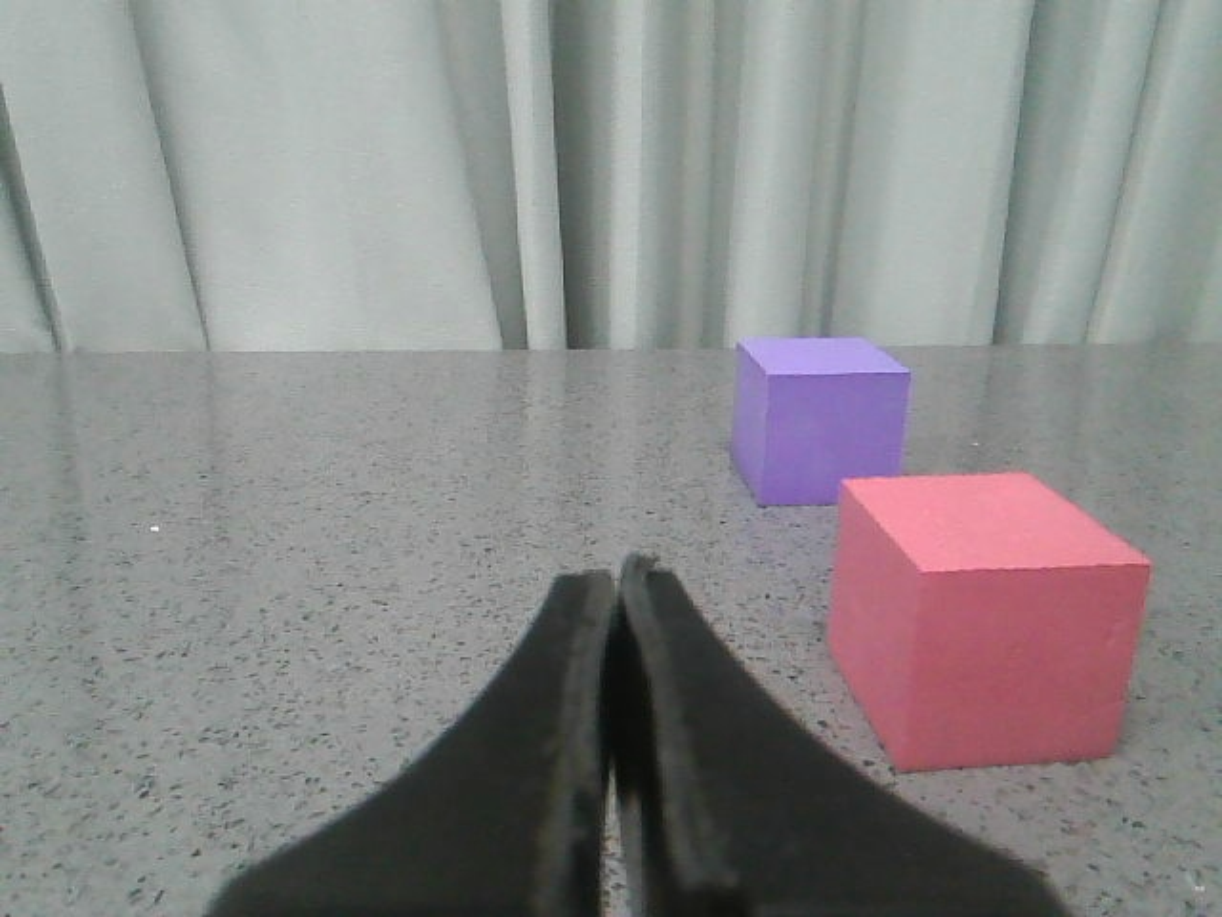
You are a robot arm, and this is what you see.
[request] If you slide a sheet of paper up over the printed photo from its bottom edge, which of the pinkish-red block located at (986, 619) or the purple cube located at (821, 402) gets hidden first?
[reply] the pinkish-red block
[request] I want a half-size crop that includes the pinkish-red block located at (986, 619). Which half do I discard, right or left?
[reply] left
